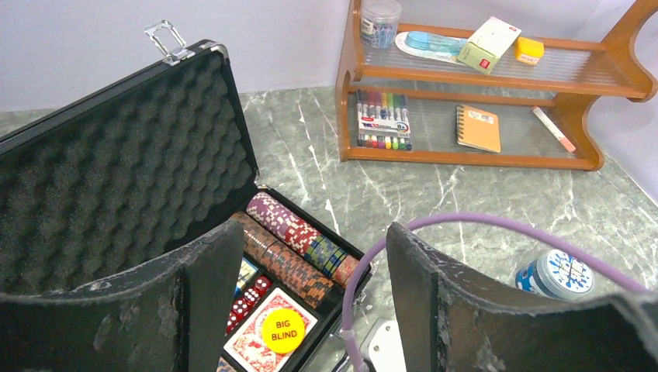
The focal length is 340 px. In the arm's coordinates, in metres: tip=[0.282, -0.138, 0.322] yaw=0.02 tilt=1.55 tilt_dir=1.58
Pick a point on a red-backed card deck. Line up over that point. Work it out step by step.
Red-backed card deck: pixel (245, 346)
Where the gripper would land: (288, 357)
Offset right in the image ≈ -0.049 m
Offset up in the image ≈ 0.010 m
Image right, in the arm's axes = (cos(yaw), sin(yaw)) = (cos(0.02), sin(0.02)) = (1.000, 0.020)
Image up, in the arm's axes = (-sin(yaw), cos(yaw)) = (-0.020, 1.000)
Move = offset right · image right + offset up · image up = -0.049 · (1.000, 0.020) + 0.010 · (-0.020, 1.000) = (-0.049, 0.009) m
Target = tip + move = (0.282, -0.138) + (-0.049, 0.009) = (0.233, -0.129) m
Distance to move = √((-0.049)² + 0.009²) = 0.050 m
Lined up already (within 0.02 m)? 0.050 ≥ 0.02, so no
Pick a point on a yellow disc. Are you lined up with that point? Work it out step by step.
Yellow disc: pixel (284, 329)
Where the gripper would land: (288, 357)
Offset right in the image ≈ -0.007 m
Offset up in the image ≈ 0.028 m
Image right, in the arm's axes = (cos(yaw), sin(yaw)) = (cos(0.02), sin(0.02)) = (1.000, 0.020)
Image up, in the arm's axes = (-sin(yaw), cos(yaw)) = (-0.020, 1.000)
Move = offset right · image right + offset up · image up = -0.007 · (1.000, 0.020) + 0.028 · (-0.020, 1.000) = (-0.008, 0.028) m
Target = tip + move = (0.282, -0.138) + (-0.008, 0.028) = (0.274, -0.110) m
Distance to move = √((-0.008)² + 0.028²) = 0.029 m
Lined up (within 0.02 m)? 0.029 ≥ 0.02, so no
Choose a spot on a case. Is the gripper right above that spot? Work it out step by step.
Case: pixel (129, 170)
Where the gripper would land: (288, 357)
Offset right in the image ≈ -0.175 m
Offset up in the image ≈ 0.139 m
Image right, in the arm's axes = (cos(yaw), sin(yaw)) = (cos(0.02), sin(0.02)) = (1.000, 0.020)
Image up, in the arm's axes = (-sin(yaw), cos(yaw)) = (-0.020, 1.000)
Move = offset right · image right + offset up · image up = -0.175 · (1.000, 0.020) + 0.139 · (-0.020, 1.000) = (-0.178, 0.136) m
Target = tip + move = (0.282, -0.138) + (-0.178, 0.136) = (0.104, -0.002) m
Distance to move = √((-0.178)² + 0.136²) = 0.224 m
Lined up (within 0.02 m)? 0.224 ≥ 0.02, so no
